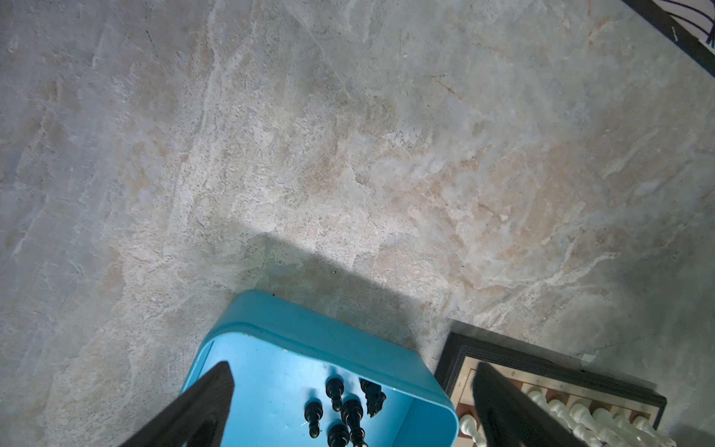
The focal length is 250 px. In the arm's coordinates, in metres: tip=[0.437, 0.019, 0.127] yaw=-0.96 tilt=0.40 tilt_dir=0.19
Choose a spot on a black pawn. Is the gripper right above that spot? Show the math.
Black pawn: at (333, 387)
Where the gripper would land: (325, 280)
Offset right in the picture ≈ 0.004 m
Offset up in the picture ≈ -0.086 m
Picture right, in the arm's axes = (cos(yaw), sin(yaw)) = (cos(-0.96), sin(-0.96)) = (0.574, -0.819)
Picture up, in the arm's axes = (-sin(yaw), cos(yaw)) = (0.819, 0.574)
Move = offset right * picture right + offset up * picture up = 0.004 * (0.574, -0.819) + (-0.086) * (0.819, 0.574) = (-0.068, -0.053) m
Goal = tip + move = (0.437, 0.019) + (-0.068, -0.053) = (0.369, -0.034) m
Distance to move = sqrt((-0.068)^2 + (-0.053)^2) = 0.086 m
Lined up (within 0.02 m)? 0.086 >= 0.02, so no
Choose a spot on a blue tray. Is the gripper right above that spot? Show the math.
Blue tray: at (284, 346)
Where the gripper would land: (325, 280)
Offset right in the picture ≈ -0.030 m
Offset up in the picture ≈ -0.020 m
Picture right, in the arm's axes = (cos(yaw), sin(yaw)) = (cos(-0.96), sin(-0.96)) = (0.574, -0.819)
Picture up, in the arm's axes = (-sin(yaw), cos(yaw)) = (0.819, 0.574)
Move = offset right * picture right + offset up * picture up = -0.030 * (0.574, -0.819) + (-0.020) * (0.819, 0.574) = (-0.034, 0.013) m
Goal = tip + move = (0.437, 0.019) + (-0.034, 0.013) = (0.403, 0.032) m
Distance to move = sqrt((-0.034)^2 + 0.013^2) = 0.036 m
Lined up (within 0.02 m)? 0.036 >= 0.02, so no
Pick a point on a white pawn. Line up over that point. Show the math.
White pawn: at (467, 422)
Where the gripper would land: (325, 280)
Offset right in the picture ≈ 0.124 m
Offset up in the picture ≈ -0.126 m
Picture right, in the arm's axes = (cos(yaw), sin(yaw)) = (cos(-0.96), sin(-0.96)) = (0.574, -0.819)
Picture up, in the arm's axes = (-sin(yaw), cos(yaw)) = (0.819, 0.574)
Move = offset right * picture right + offset up * picture up = 0.124 * (0.574, -0.819) + (-0.126) * (0.819, 0.574) = (-0.032, -0.174) m
Goal = tip + move = (0.437, 0.019) + (-0.032, -0.174) = (0.405, -0.155) m
Distance to move = sqrt((-0.032)^2 + (-0.174)^2) = 0.177 m
Lined up before moving (within 0.02 m)? 0.177 >= 0.02, so no
